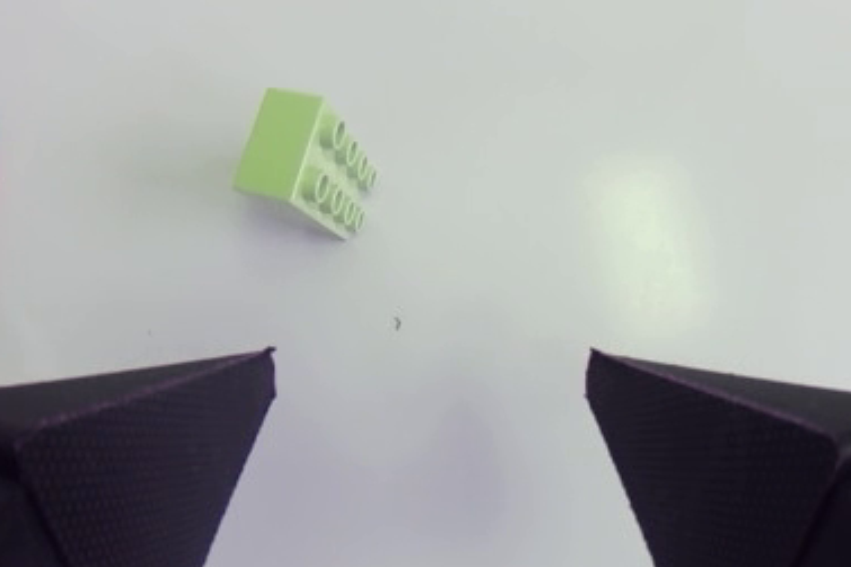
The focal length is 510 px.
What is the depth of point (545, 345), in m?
0.179
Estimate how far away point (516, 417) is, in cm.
17.5
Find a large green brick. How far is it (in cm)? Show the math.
Pixel: (305, 167)
Opposite edges: (292, 205), (335, 113)
Size in pixels = sqrt((335 - 292)^2 + (205 - 113)^2) = 102 px
Real size ≈ 2.8 cm
Depth = focal length * real size / size in pixels = 510 * 2.8 / 102 = 14.0 cm
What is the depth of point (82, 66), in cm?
22.1
